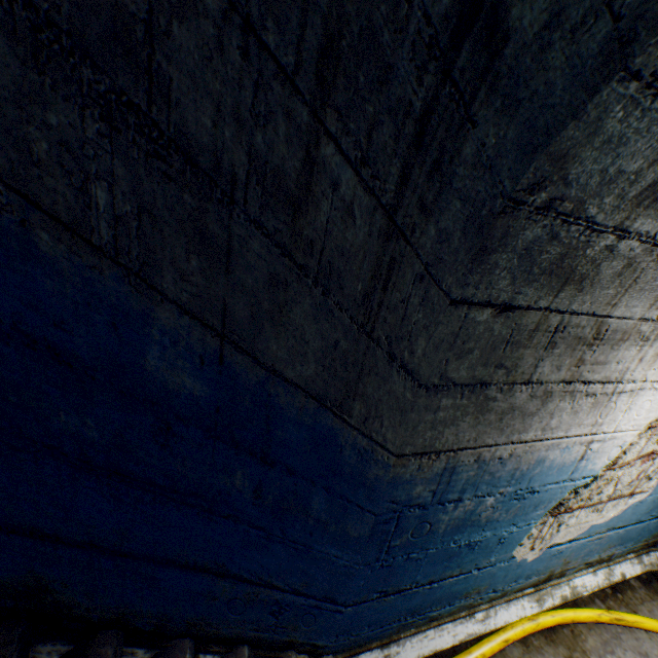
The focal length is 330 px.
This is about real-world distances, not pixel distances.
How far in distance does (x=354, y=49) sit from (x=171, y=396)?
939 mm

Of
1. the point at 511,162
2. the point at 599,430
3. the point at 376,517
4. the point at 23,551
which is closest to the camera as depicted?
the point at 511,162

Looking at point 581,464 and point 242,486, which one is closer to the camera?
point 242,486

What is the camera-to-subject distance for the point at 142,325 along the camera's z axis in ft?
2.67

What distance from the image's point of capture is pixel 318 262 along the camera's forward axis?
35.3 inches

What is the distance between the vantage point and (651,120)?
769mm

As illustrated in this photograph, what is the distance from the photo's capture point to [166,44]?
622mm

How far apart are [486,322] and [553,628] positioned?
8.75 feet

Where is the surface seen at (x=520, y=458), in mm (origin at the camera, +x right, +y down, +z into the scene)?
(957, 644, 1643)

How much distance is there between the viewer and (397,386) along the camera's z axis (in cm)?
117

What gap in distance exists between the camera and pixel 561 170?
859mm

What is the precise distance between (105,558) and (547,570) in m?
2.84

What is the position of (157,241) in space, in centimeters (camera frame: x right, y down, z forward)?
(-39, -20, 75)

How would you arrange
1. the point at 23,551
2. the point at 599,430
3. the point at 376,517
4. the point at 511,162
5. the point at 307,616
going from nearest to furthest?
the point at 511,162 → the point at 23,551 → the point at 376,517 → the point at 307,616 → the point at 599,430

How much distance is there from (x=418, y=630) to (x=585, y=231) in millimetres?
2399

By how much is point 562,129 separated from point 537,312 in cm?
66

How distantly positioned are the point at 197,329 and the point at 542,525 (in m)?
2.39

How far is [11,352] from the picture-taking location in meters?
0.75

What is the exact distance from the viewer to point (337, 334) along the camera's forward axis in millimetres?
1008

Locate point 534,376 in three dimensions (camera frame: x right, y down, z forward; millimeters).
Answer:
(880, 205, 1412)

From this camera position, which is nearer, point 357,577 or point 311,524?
point 311,524

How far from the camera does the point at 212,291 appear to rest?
0.84 meters

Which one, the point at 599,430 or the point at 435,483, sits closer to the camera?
the point at 435,483
